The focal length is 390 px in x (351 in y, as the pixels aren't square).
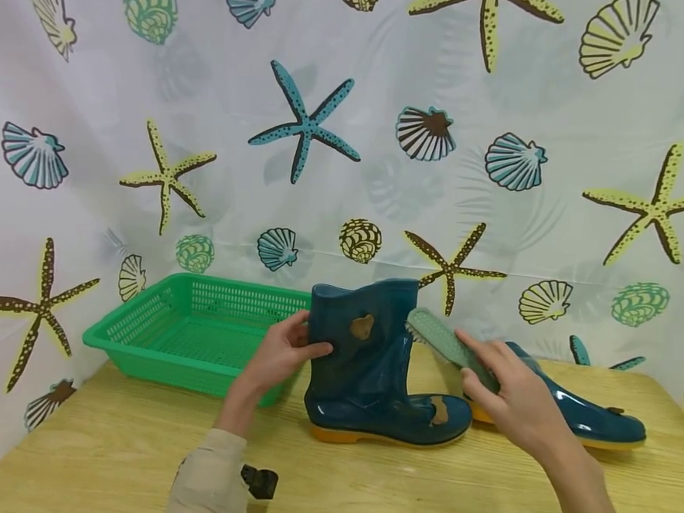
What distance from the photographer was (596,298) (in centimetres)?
70.9

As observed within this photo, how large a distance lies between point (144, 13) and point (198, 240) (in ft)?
1.393

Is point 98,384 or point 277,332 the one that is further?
point 98,384

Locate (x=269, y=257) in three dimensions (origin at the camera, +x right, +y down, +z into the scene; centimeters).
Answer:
(-15.0, 0.2, 80.1)

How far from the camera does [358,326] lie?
0.496 meters

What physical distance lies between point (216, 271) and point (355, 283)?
30.2 cm

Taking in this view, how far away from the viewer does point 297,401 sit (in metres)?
0.629

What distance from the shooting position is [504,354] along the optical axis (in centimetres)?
41.4

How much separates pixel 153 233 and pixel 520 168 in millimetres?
652

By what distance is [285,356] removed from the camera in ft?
1.563

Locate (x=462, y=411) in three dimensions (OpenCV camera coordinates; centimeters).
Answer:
(17.4, 25.0, 56.9)

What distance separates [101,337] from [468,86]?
2.367ft

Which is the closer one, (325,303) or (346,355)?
(325,303)

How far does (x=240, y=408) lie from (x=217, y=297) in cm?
42.3

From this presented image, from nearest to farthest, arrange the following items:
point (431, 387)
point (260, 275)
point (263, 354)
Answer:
point (263, 354) → point (431, 387) → point (260, 275)

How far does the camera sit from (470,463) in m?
0.539

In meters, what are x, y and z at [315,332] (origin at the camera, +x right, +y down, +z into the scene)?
(-0.035, 0.110, 0.505)

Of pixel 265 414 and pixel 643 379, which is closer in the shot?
pixel 265 414

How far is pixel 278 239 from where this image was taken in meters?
0.779

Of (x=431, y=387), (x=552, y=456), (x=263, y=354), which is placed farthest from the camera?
(x=431, y=387)

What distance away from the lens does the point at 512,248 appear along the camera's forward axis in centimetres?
69.2

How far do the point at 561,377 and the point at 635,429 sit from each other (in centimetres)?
20.9

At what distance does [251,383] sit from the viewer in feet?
1.496
